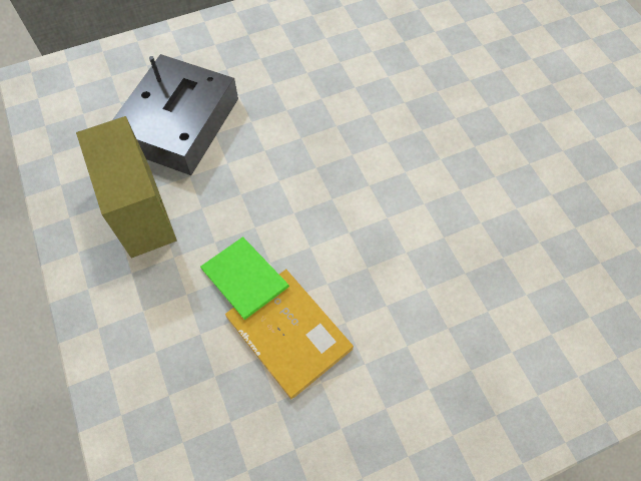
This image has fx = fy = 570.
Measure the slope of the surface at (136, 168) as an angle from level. Approx. 0°
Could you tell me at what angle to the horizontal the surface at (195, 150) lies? Approx. 89°
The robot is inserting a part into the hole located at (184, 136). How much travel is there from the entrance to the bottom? Approx. 0.8cm
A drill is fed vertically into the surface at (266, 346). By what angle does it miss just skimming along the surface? Approx. 90°
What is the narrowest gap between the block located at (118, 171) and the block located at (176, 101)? Approx. 0.8cm
